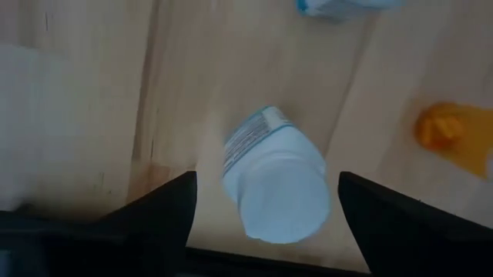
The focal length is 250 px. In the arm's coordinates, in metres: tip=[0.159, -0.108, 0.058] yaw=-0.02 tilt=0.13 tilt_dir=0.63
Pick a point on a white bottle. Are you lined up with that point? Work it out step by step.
White bottle: pixel (274, 162)
Spot straight below the gripper: (271, 184)
Gap right in the image ≈ 0.001 m
Gap up in the image ≈ 0.011 m
Image right, in the arm's axes = (cos(yaw), sin(yaw)) = (cos(-0.02), sin(-0.02)) = (1.000, -0.020)
Image up, in the arm's axes = (-sin(yaw), cos(yaw)) = (0.020, 1.000)
Move = gap right × image right + gap up × image up = 0.001 × (1.000, -0.020) + 0.011 × (0.020, 1.000) = (0.001, 0.011) m
Target = tip + move = (0.159, -0.108) + (0.001, 0.011) = (0.160, -0.097) m
Length of the move = √(0.001² + 0.011²) = 0.011 m
Lined up (within 0.02 m)? 0.011 < 0.02, so yes
